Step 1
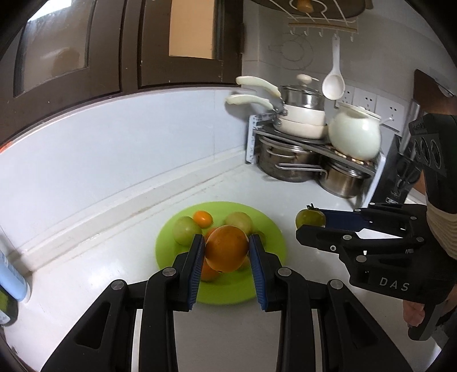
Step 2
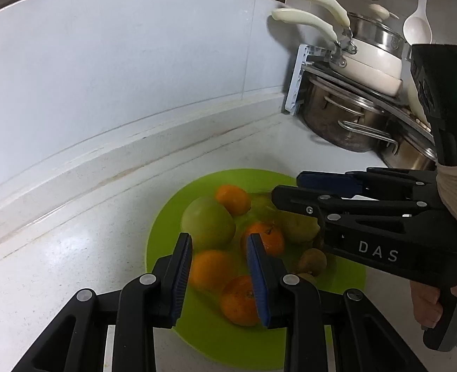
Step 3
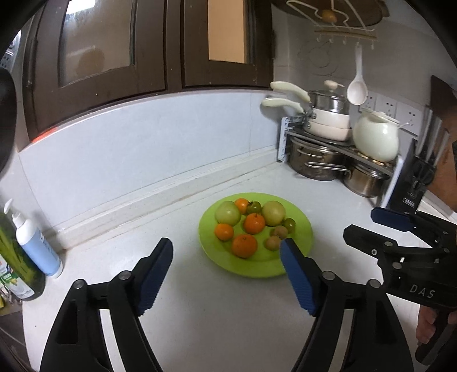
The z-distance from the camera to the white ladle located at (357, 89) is 354 mm.
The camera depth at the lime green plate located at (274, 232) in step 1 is 309 mm.
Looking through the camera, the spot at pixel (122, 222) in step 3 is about 352 mm away.
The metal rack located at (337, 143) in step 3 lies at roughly 428 mm from the camera.
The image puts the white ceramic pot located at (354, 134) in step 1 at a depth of 313 mm.
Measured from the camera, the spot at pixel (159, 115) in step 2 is 273 mm away.
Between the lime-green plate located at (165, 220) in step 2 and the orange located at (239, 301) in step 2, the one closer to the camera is the orange.
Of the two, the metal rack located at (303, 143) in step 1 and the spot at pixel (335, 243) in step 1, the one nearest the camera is the spot at pixel (335, 243) in step 1.
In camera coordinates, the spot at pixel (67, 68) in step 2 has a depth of 148 mm.
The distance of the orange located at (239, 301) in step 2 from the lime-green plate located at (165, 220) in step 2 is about 106 mm.
